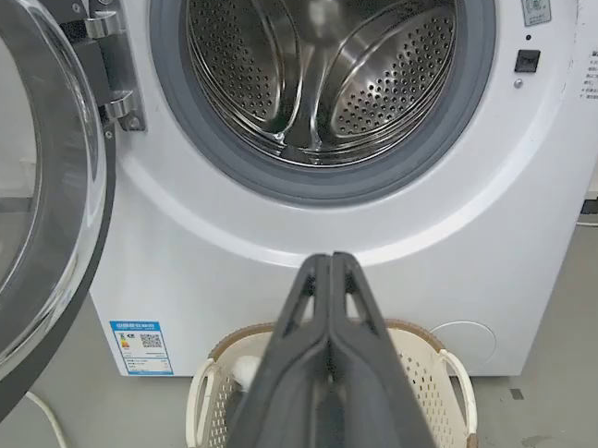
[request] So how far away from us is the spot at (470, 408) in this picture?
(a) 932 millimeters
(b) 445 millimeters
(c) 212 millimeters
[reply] (b)
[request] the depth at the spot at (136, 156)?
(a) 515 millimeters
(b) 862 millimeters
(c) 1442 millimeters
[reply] (a)
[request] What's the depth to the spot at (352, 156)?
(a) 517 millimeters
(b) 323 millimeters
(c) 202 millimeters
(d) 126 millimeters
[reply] (a)
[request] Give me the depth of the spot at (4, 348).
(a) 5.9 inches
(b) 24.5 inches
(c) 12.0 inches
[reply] (c)
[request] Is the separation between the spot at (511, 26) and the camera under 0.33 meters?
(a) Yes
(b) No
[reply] (b)
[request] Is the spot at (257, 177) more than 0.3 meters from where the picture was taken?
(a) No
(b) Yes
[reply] (b)
